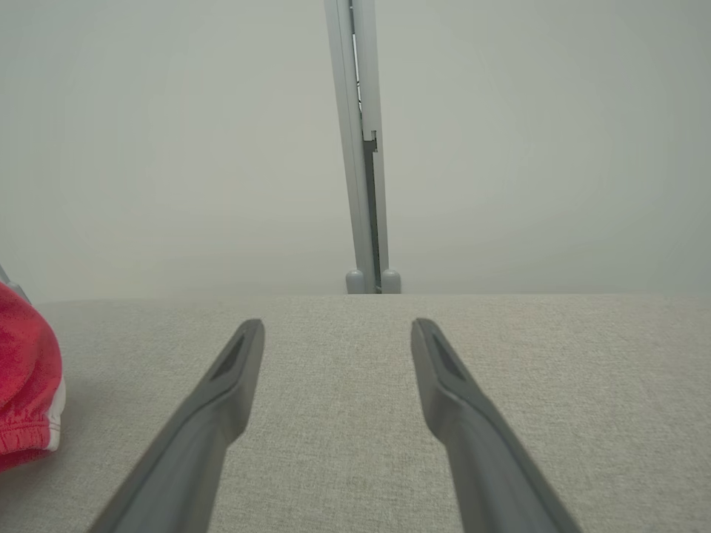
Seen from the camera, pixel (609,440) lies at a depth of 8.8 inches.
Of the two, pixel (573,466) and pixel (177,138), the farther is pixel (177,138).
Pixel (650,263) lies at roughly 25.9 inches from the camera.
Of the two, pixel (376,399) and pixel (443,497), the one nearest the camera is pixel (443,497).
